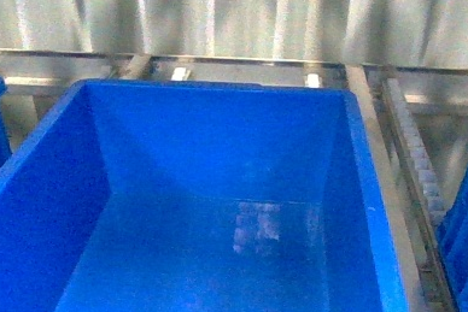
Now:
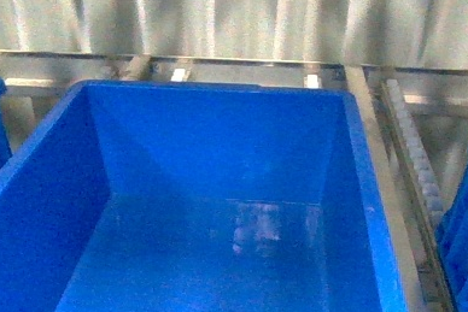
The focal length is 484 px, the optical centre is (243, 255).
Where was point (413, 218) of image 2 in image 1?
[414, 218]
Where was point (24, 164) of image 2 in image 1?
[24, 162]
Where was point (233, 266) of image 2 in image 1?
[233, 266]
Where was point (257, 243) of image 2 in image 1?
[258, 243]
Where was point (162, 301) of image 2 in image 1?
[162, 301]
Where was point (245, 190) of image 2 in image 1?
[246, 190]
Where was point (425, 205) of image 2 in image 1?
[426, 204]
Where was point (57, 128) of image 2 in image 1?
[57, 127]
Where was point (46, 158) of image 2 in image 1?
[46, 157]
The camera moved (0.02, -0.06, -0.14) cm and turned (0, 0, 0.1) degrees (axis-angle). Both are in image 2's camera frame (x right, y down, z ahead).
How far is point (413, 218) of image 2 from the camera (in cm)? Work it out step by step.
Same point in image 1: (414, 218)
Lens distortion: small
Corrected for the turn = (414, 218) rotated by (0, 0, -0.1) degrees = (414, 218)
Shift in x = 414 - 413 = 1 px, too small to triangulate
Depth by eye ~ 66.9 cm
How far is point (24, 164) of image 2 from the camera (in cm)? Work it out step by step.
Same point in image 1: (24, 162)
Lens distortion: small
Corrected for the turn = (24, 162) rotated by (0, 0, -0.1) degrees = (24, 162)
Shift in y = 162 - 164 = -2 px, too small to triangulate
Depth by eye ~ 46.7 cm
